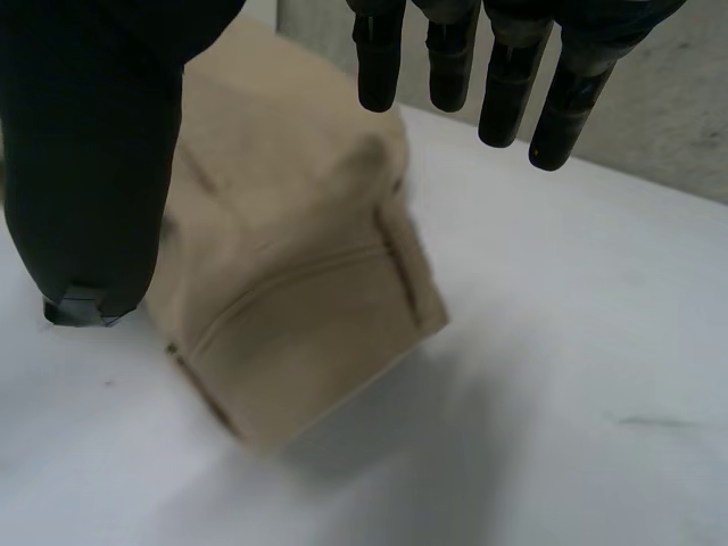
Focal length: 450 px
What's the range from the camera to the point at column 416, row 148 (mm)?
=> 580 mm
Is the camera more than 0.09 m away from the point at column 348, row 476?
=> Yes
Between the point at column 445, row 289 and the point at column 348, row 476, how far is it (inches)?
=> 6.2 in
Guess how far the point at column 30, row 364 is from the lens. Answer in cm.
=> 22.6 cm
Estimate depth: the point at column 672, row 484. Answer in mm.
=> 204 mm
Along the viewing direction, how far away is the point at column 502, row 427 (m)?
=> 0.218 m
